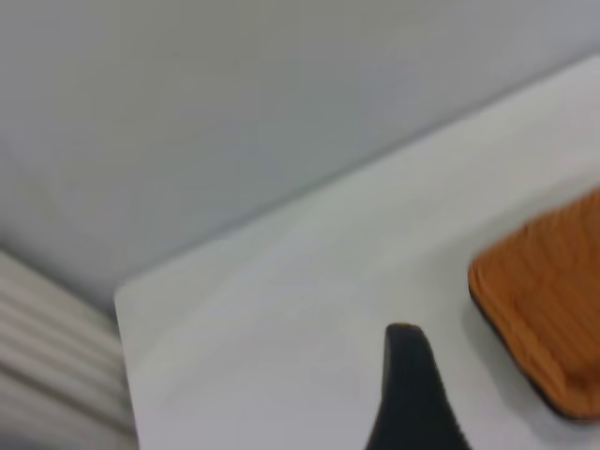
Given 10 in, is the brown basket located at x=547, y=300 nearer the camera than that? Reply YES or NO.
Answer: NO
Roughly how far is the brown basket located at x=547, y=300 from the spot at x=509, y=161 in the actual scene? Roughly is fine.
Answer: approx 10 in
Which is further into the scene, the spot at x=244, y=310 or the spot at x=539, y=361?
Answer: I'd go with the spot at x=244, y=310.
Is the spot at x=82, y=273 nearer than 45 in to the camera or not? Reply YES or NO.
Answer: YES
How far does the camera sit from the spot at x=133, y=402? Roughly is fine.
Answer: Roughly 31 in.
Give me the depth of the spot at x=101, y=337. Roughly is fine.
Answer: The depth is 34 in.
